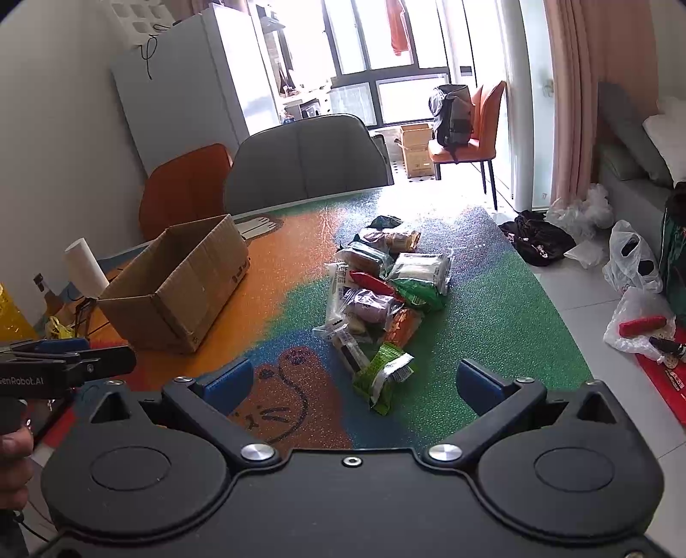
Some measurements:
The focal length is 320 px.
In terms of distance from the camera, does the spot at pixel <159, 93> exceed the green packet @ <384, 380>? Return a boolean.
true
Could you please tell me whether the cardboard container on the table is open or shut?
The cardboard container on the table is open.
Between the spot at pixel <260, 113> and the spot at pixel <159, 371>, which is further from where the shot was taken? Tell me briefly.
That would be the spot at pixel <260, 113>.
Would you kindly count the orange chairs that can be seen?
There are two orange chairs in view.
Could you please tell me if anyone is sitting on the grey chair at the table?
No, nobody is sitting on the grey chair.
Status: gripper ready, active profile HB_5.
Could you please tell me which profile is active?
The active profile is HB_5.
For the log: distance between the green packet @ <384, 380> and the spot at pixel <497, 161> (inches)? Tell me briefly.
Around 90.2 in, point to point.
